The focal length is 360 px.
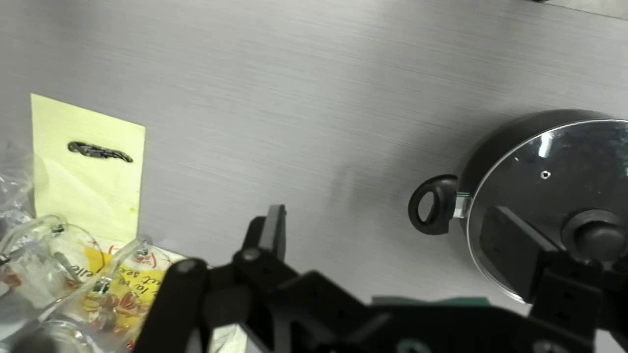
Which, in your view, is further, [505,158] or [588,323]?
[505,158]

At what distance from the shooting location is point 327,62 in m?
0.527

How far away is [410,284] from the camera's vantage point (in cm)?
63.6

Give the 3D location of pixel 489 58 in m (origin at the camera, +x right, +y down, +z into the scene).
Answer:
(0.235, -0.161, 0.485)

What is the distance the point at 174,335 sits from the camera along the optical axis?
0.271 feet

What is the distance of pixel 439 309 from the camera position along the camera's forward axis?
96 millimetres

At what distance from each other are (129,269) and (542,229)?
67.5 cm

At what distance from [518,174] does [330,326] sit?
16.29 inches

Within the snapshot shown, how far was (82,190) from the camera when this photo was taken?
0.691m

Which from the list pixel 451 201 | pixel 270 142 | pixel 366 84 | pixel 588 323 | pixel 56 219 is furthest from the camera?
pixel 56 219

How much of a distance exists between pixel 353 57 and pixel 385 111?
92 mm

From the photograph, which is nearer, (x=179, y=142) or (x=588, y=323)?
(x=588, y=323)

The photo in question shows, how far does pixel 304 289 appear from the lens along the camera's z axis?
92mm

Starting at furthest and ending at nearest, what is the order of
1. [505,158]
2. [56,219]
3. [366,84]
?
[56,219]
[366,84]
[505,158]

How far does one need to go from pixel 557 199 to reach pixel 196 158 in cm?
53.4

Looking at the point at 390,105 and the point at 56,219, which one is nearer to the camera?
the point at 390,105

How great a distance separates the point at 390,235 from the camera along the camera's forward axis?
0.610 m

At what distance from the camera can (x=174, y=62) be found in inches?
22.48

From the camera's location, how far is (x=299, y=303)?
3.47 inches

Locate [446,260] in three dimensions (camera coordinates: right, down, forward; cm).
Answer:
(22.1, 13.9, 60.7)

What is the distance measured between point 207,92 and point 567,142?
49.6 centimetres

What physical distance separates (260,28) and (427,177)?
1.108ft

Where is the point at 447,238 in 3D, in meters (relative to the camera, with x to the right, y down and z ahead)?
(0.218, 0.099, 0.592)
